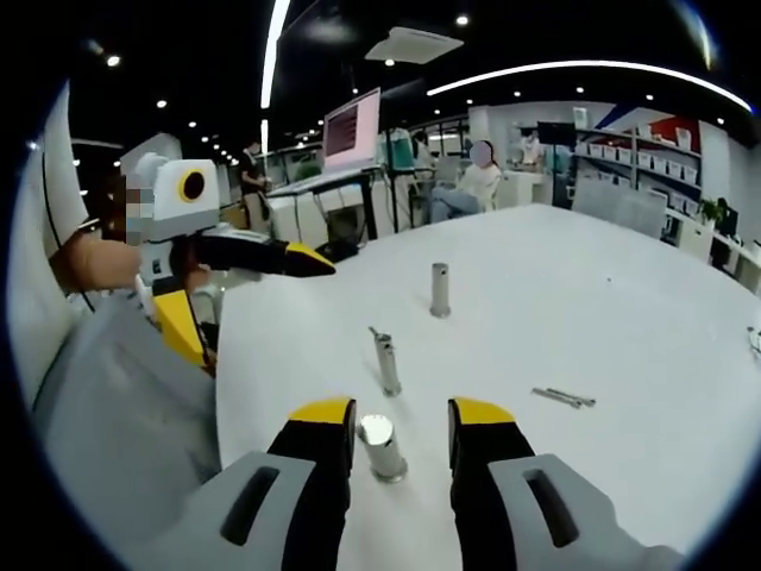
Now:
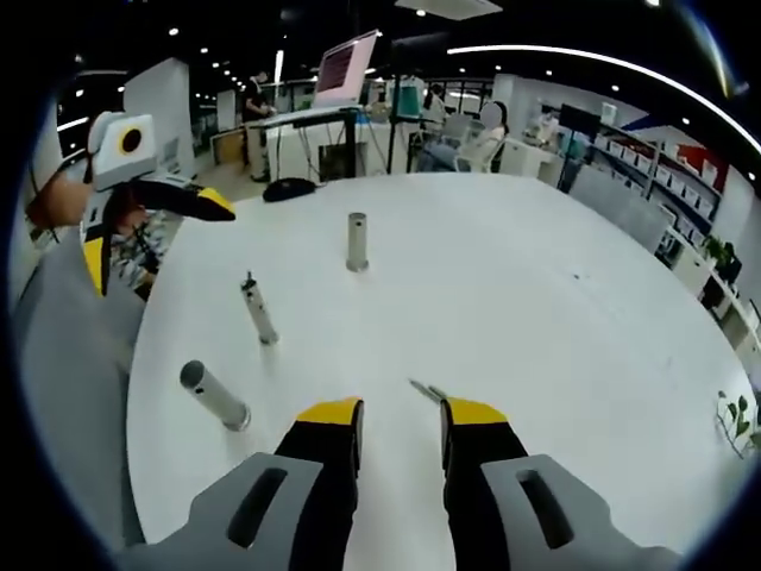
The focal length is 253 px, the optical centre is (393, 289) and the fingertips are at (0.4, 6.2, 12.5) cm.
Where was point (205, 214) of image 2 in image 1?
[295, 271]
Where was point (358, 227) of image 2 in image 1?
[443, 276]
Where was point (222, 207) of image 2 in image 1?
[319, 261]
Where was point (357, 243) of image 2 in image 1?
[441, 290]
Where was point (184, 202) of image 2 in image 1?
[266, 260]
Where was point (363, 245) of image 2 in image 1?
[446, 292]
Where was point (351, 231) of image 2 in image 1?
[435, 280]
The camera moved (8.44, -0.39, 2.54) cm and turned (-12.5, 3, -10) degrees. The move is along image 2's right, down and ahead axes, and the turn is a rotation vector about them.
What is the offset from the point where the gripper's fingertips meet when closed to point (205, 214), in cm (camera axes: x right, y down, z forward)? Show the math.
Same point in image 1: (295, 271)
Lens distortion: too large to triangulate
Estimated depth ~ 17.2 cm
Right of the camera ~ -16.9 cm
Down from the camera ~ -6.7 cm
From the fingertips = (right, down, depth) - fingertips = (-16.9, -6.7, 17.2) - (0.4, 6.2, 12.5) = (-17.3, -12.9, 4.7) cm
Would the fingertips close on that exact spot? no
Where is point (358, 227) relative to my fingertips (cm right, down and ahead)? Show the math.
Same point in image 1: (443, 276)
Lens distortion: small
Corrected for the turn = (443, 276) rotated by (12.5, -3, 10) degrees = (437, 228)
Shift in x = 437 - 358 = 79 px
Pixels from centre = 437 - 393 = 44 px
Depth = (focal length * move right - pixels from centre * move ahead) / shift = (253 * 8.44 - 44 * 2.54) / 79 = (2135.32 - 111.76) / 79 = 2023.56 / 79 = 25.6 cm
Right of the camera ~ -3.7 cm
Down from the camera ~ -6.4 cm
From the fingertips = (right, down, depth) - fingertips = (-3.7, -6.4, 25.6) - (0.4, 6.2, 12.5) = (-4.1, -12.6, 13.1) cm
Would the fingertips close on that exact spot? no
